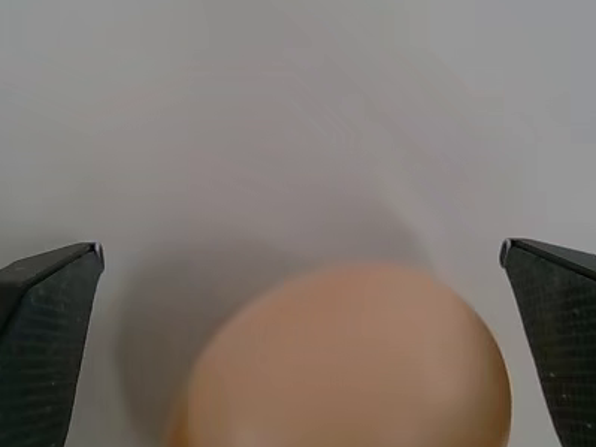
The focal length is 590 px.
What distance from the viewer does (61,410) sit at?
7.7 cm

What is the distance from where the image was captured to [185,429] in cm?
7.9

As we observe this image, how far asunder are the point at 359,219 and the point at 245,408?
0.05m

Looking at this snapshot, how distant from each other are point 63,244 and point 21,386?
0.04 meters

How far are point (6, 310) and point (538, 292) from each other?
7.0 cm

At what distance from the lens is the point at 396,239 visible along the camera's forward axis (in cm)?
12.1

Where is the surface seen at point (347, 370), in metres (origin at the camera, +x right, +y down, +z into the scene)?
(0.007, 0.020, 0.080)

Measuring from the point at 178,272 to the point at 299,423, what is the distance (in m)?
0.04

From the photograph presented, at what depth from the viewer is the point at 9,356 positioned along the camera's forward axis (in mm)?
64

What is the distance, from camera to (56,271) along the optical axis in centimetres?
7.8

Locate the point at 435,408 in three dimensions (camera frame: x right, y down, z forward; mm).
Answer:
(18, 25, 81)

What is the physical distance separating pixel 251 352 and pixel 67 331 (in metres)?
0.03

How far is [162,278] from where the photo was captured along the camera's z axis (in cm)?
10.4

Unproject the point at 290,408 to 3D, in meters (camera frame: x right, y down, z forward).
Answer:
(-0.001, 0.024, 0.077)

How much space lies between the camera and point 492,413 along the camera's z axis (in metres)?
0.09

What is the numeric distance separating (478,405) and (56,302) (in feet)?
0.20

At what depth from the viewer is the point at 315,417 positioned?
7.7 cm

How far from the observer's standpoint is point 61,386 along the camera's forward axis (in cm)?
7.8
